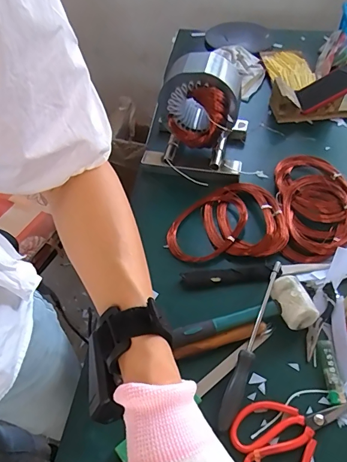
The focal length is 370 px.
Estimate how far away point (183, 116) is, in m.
0.642
